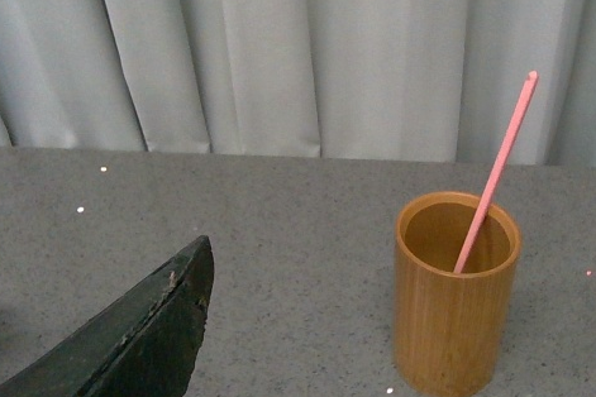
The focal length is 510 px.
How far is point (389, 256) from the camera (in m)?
0.488
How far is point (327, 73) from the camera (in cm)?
60.1
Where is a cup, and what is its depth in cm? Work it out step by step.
Pixel: (451, 314)
Edge pixels: (394, 290), (508, 301)
Span in pixels = √((508 − 394)² + (301 − 290)²) = 115 px
Physical span ≈ 7.4 cm
Depth = focal length × physical span / span in pixels = 510 × 7.4 / 115 = 32.8 cm
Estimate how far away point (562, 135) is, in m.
0.664
